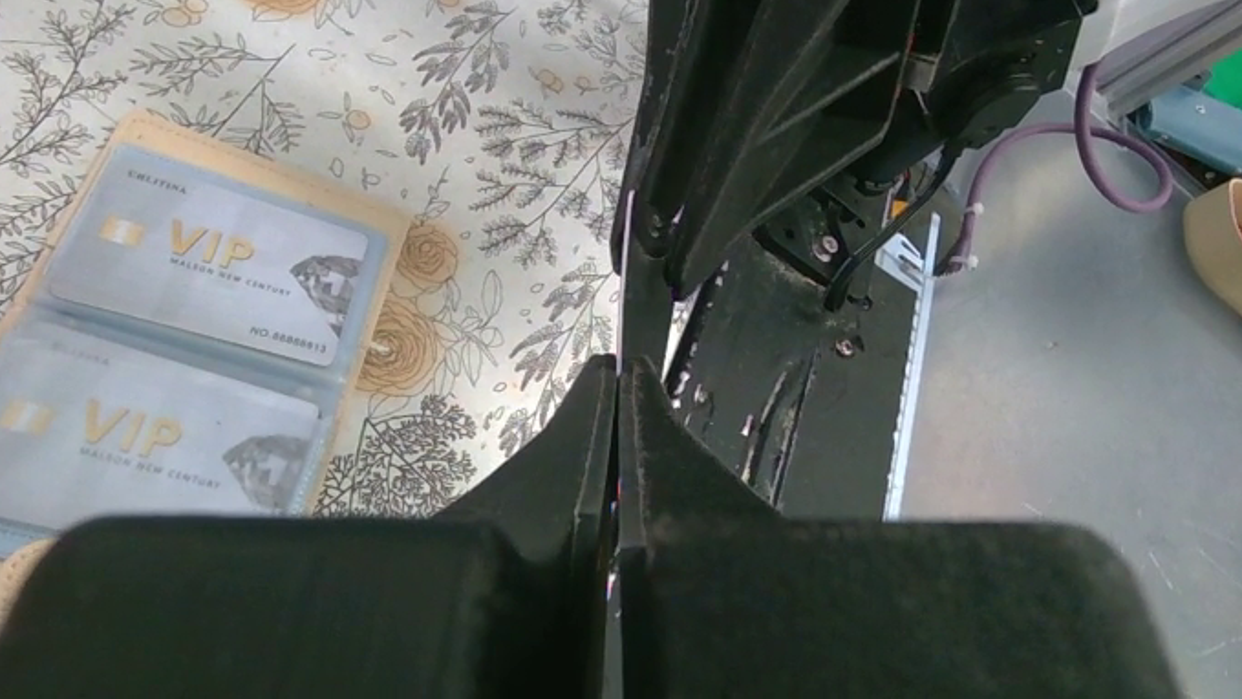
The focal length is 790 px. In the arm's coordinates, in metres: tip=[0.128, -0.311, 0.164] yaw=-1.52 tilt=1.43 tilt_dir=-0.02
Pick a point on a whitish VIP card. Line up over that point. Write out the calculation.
Whitish VIP card: at (183, 255)
Going straight down, the gripper lands at: (410, 530)
Error right in the picture ~ -0.091 m
Error up in the picture ~ 0.078 m
Picture right, in the arm's axes = (cos(yaw), sin(yaw)) = (cos(-1.52), sin(-1.52)) = (0.051, -0.999)
Picture up, in the arm's axes = (-sin(yaw), cos(yaw)) = (0.999, 0.051)
Move = error right * picture right + error up * picture up = -0.091 * (0.051, -0.999) + 0.078 * (0.999, 0.051) = (0.073, 0.095) m
New position = tip + move = (0.128, -0.311) + (0.073, 0.095) = (0.201, -0.216) m
Distance to move = sqrt(0.073**2 + 0.095**2) = 0.120 m
Lined up before the move (within 0.02 m)? 0.120 >= 0.02, so no
